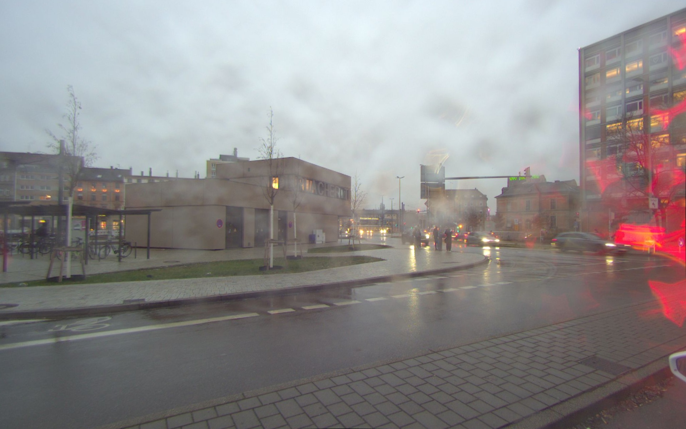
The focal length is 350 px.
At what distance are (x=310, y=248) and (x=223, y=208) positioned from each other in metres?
6.45

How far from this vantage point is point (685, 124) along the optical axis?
33.1 feet

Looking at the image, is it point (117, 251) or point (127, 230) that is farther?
point (127, 230)

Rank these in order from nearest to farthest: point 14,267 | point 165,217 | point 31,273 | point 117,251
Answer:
point 31,273
point 14,267
point 117,251
point 165,217

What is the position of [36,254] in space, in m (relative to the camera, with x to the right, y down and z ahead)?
(-16.16, 1.87, 18.41)

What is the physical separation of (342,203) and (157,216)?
2067 cm

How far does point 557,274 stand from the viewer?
1066cm

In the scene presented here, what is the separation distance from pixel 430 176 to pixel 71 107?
21.3 meters

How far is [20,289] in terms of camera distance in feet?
27.6

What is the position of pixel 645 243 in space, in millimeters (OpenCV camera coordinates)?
(20605, 1730, 24148)

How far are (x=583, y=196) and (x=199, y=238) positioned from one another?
252 ft

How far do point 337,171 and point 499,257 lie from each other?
3534 cm

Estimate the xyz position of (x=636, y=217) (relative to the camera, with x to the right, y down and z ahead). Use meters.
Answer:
(20.31, 0.00, 24.60)

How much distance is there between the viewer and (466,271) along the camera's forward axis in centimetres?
1138

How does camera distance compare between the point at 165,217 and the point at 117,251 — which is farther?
the point at 165,217

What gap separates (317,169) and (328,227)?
20.3 feet

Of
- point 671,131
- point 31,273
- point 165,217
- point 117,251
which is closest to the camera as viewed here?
point 671,131

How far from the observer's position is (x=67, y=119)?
11.1 m

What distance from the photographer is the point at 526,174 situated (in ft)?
92.8

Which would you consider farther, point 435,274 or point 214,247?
point 214,247

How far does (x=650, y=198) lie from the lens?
25.4 metres

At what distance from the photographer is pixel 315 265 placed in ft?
42.7

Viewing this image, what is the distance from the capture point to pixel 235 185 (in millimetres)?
24790
